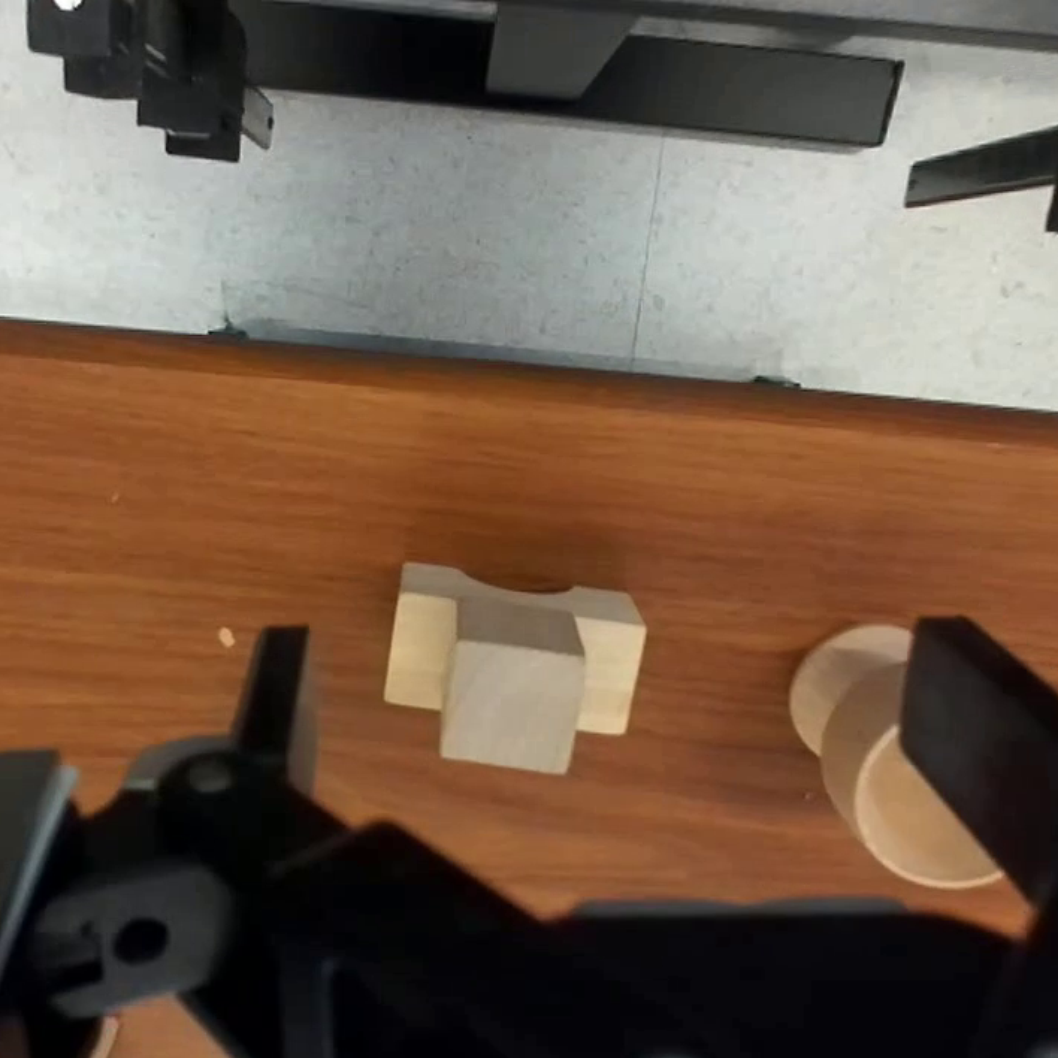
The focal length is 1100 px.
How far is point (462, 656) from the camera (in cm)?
22.8
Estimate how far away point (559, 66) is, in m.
0.812
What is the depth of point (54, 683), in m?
0.303
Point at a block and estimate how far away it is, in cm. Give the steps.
Pixel: (519, 667)
Edges: (448, 674), (581, 694)
Apparent size = √((581 - 448)² + (694 - 674)²) = 134 px
Real size ≈ 2.8 cm
Distance = focal length × real size / apparent size = 1100 × 2.8 / 134 = 23.0 cm
